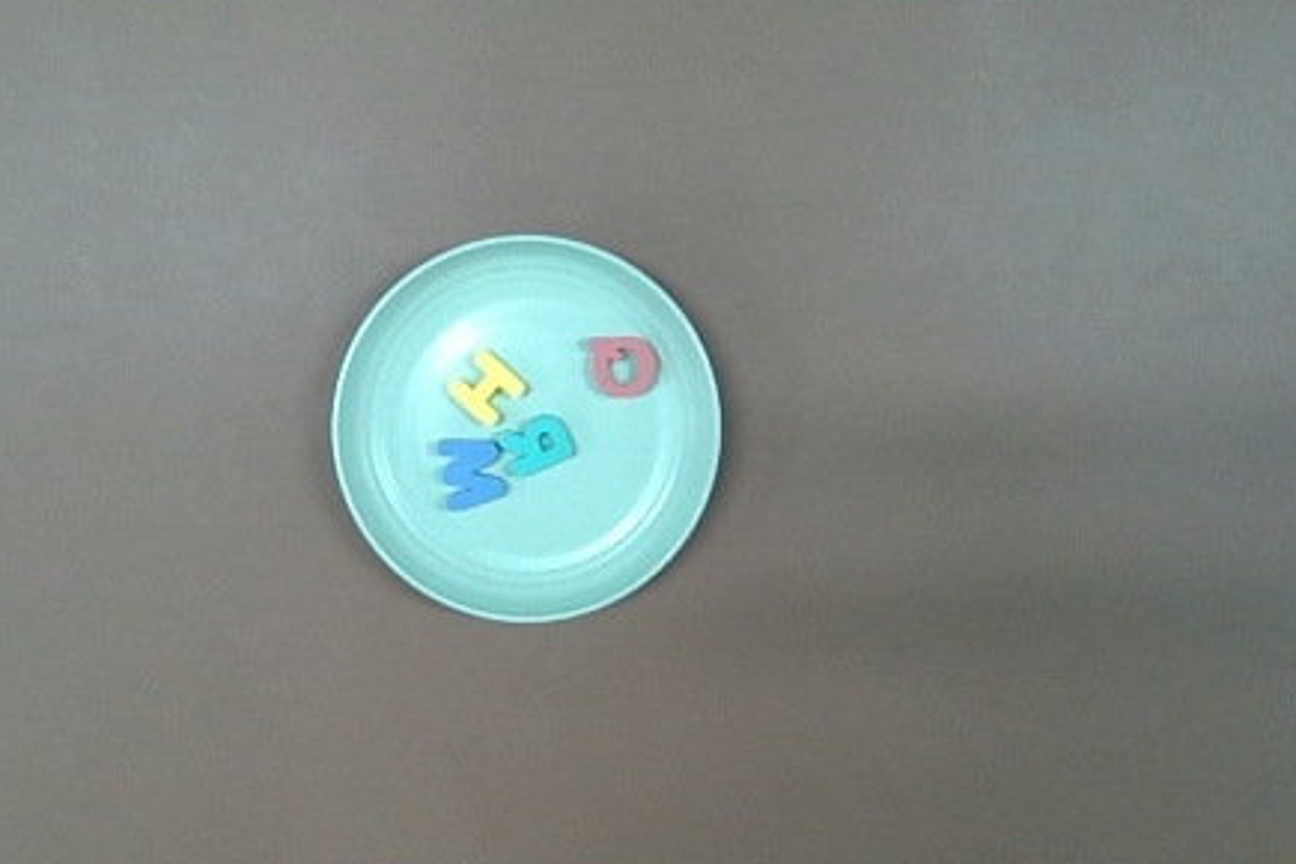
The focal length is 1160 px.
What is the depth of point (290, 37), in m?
0.587
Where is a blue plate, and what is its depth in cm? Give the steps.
Pixel: (528, 421)
Endpoints: (332, 429), (719, 429)
Size in the image = 719 - 332 = 387 px
True size ≈ 20.0 cm
Depth = focal length · true size / size in the image = 1160 · 20.0 / 387 = 59.9 cm
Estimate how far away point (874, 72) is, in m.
0.584
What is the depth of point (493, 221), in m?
0.601
